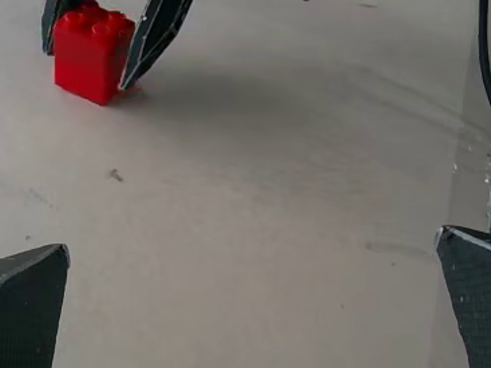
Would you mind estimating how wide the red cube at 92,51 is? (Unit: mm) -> 36
